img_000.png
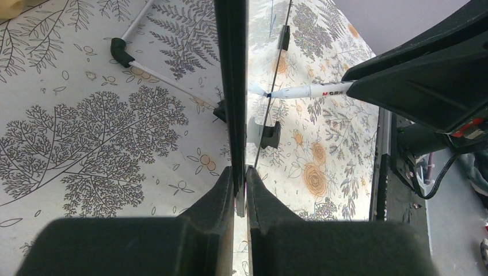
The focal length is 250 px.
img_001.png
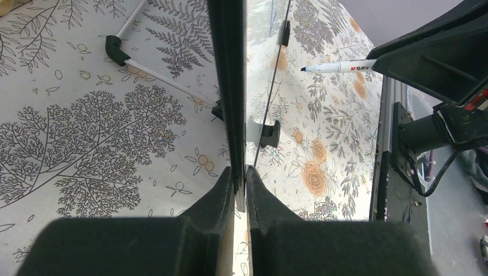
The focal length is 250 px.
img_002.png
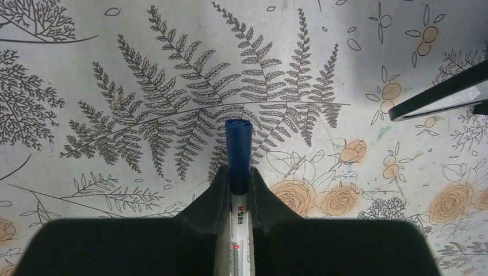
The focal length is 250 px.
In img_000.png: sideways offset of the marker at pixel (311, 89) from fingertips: 5.1 cm right
